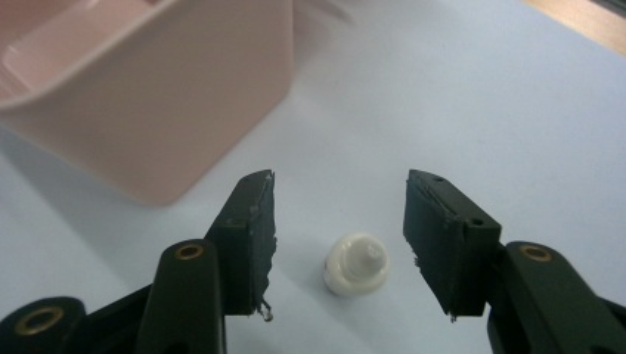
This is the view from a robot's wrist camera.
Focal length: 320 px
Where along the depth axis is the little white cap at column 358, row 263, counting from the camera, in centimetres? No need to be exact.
14 centimetres

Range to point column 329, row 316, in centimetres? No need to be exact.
20 centimetres

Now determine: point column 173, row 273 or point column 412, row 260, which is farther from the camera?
Point column 412, row 260

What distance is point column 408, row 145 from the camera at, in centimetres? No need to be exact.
24 centimetres

